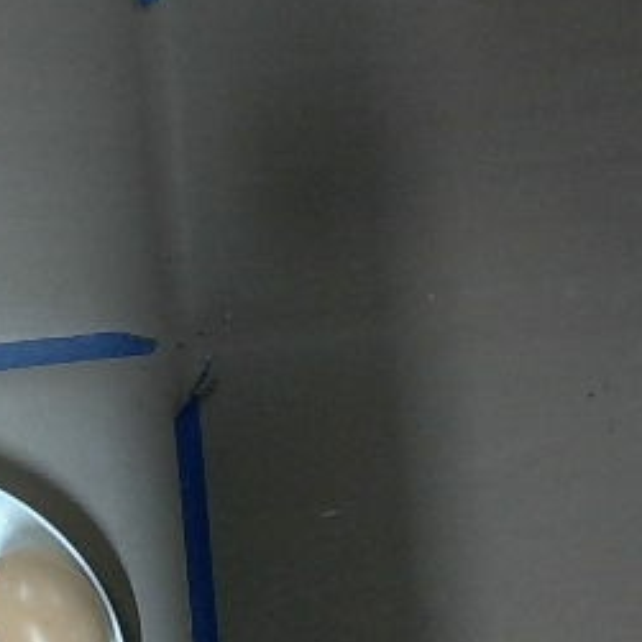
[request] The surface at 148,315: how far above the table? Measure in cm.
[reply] Roughly 0.0 cm
